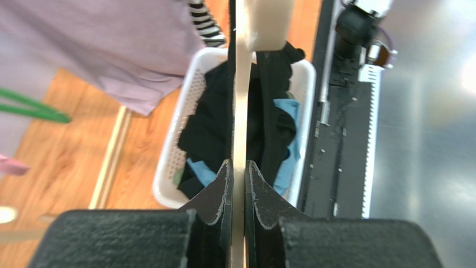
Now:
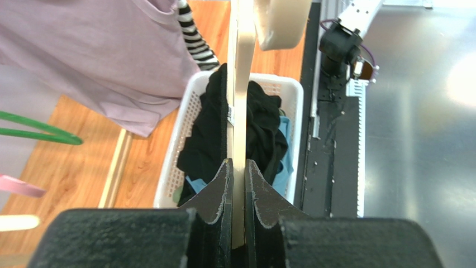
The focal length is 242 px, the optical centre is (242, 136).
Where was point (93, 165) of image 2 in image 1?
[91, 143]
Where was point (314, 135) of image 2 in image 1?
[323, 121]
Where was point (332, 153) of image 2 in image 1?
[340, 141]
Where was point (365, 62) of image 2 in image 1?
[382, 45]
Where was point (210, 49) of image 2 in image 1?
[216, 25]
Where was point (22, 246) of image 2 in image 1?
[19, 221]
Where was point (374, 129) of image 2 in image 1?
[386, 118]
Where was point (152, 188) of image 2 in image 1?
[151, 169]
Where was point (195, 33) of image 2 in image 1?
[202, 5]
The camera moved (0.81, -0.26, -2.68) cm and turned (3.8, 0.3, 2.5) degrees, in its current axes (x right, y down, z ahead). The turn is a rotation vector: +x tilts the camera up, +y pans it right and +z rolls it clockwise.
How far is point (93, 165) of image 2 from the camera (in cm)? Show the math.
In image 1: (91, 143)
Lens distortion: small
With the camera's turn undone = (91, 143) rotated by (-3.8, -0.3, -2.5) degrees = (89, 166)
Parallax in x = 89 − 93 = -4 px, too small to triangulate
Depth ≈ 63.2 cm
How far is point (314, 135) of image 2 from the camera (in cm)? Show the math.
In image 1: (323, 121)
Lens distortion: small
With the camera's turn undone = (323, 121) rotated by (-3.8, -0.3, -2.5) degrees = (321, 134)
Parallax in x = 321 − 314 = 7 px, too small to triangulate
Depth ≈ 59.3 cm
